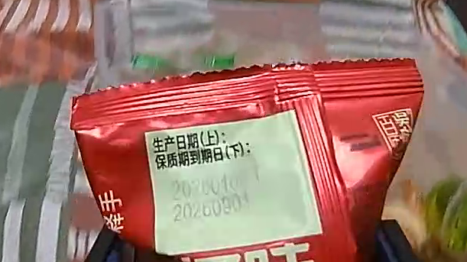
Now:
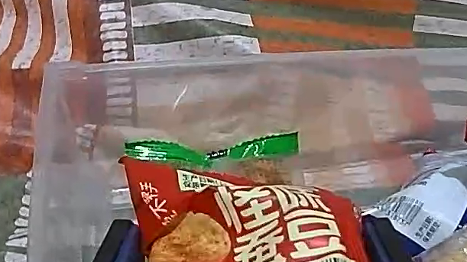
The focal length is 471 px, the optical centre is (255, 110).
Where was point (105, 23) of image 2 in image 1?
[113, 4]
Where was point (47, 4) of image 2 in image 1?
out of view
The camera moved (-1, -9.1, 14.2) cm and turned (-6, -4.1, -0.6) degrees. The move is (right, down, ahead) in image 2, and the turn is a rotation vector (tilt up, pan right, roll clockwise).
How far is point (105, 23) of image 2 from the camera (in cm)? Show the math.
In image 1: (113, 4)
Lens distortion: too large to triangulate
Depth by eye ~ 27.0 cm
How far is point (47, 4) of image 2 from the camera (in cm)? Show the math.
In image 1: out of view, so can't triangulate
Depth by eye ~ 28.0 cm
